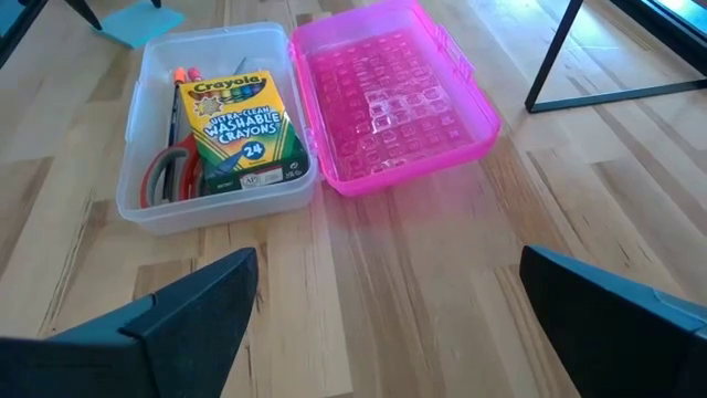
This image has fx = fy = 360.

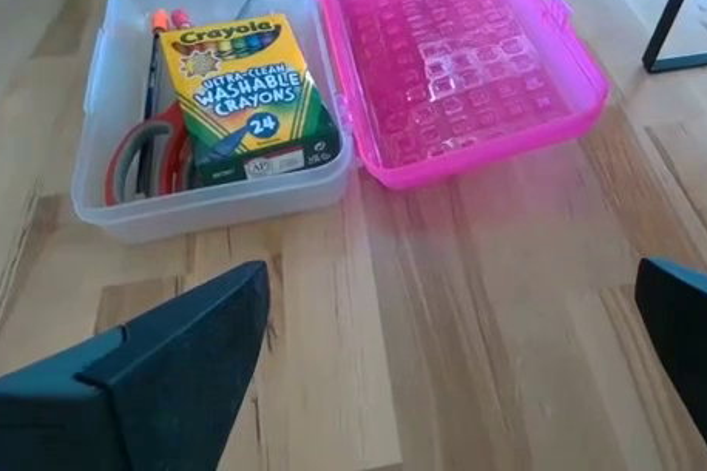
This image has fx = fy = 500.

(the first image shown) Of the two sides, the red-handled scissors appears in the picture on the left.
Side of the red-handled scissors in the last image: left.
